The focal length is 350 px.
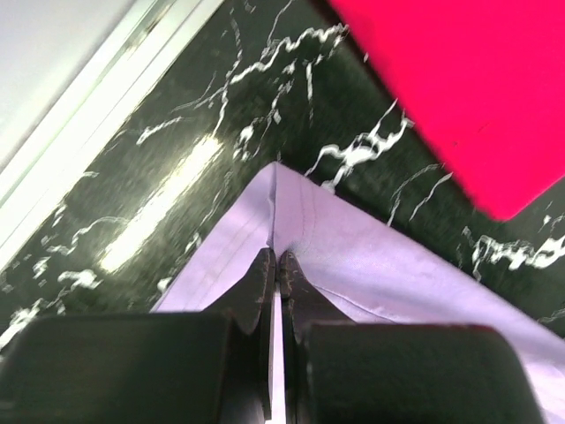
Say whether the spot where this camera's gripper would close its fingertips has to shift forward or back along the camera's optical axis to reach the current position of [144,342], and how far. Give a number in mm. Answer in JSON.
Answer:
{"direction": "back", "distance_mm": 117}

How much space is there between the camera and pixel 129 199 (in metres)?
0.20

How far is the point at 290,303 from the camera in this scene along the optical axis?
0.288 feet

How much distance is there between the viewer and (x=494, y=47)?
0.565ft

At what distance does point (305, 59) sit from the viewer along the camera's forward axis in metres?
0.19

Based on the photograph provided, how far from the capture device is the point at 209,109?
18.9cm

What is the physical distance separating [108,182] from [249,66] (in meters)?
0.10

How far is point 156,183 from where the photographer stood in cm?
19.6

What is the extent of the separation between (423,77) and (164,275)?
18.4 cm

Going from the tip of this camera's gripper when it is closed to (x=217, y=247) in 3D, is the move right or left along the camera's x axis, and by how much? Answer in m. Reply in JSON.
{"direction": "left", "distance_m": 0.037}

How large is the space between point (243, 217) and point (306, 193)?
0.126ft

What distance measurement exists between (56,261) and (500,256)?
10.83 inches

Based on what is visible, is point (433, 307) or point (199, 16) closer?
point (199, 16)

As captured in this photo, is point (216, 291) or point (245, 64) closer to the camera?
point (245, 64)

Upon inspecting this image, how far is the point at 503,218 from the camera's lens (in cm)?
19.5

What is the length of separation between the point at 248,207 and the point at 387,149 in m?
0.09

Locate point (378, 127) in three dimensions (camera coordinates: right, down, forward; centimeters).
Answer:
(5.4, -5.0, 19.6)

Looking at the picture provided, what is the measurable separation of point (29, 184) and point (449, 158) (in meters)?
0.24

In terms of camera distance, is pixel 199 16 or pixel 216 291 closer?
pixel 199 16

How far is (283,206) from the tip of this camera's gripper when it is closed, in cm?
3.9

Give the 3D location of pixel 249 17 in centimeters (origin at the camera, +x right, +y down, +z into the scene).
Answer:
(-1.8, -10.4, 18.0)

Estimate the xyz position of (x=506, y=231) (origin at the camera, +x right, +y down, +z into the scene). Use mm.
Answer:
(140, 10, 215)

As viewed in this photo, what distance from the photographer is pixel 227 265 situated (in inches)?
7.87

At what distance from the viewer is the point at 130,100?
185mm

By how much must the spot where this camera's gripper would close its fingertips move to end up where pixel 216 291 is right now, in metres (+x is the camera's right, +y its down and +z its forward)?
(-0.038, 0.026, 0.056)
